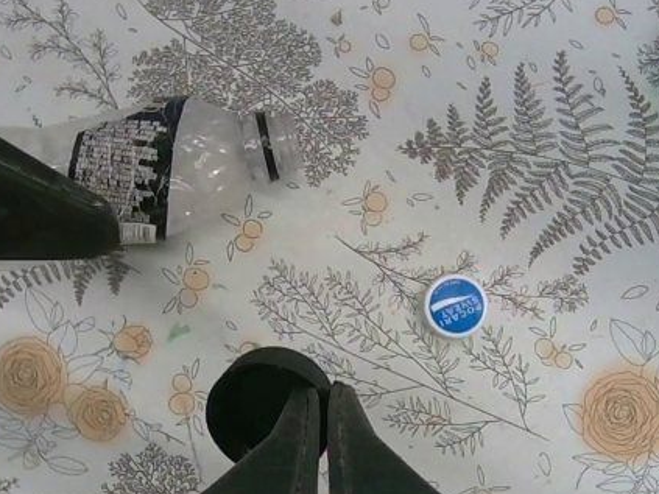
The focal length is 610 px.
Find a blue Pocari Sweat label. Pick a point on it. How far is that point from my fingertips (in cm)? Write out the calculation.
Where the fingertips would meet: at (326, 400), depth ≈ 14.9 cm
Blue Pocari Sweat label: at (454, 299), depth ≈ 27.6 cm
Ahead = object depth - fingertip depth = 27.6 - 14.9 = 12.7 cm
Right of the fingertips ≈ 5.6 cm
Down from the fingertips ≈ -2.9 cm
Straight-line distance = sqrt(ahead^2 + right^2 + down^2) = sqrt(12.7^2 + 5.6^2 + (-2.9)^2) = 14.2 cm
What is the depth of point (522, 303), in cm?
28.9
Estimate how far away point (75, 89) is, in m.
0.303
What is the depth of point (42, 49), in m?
0.304
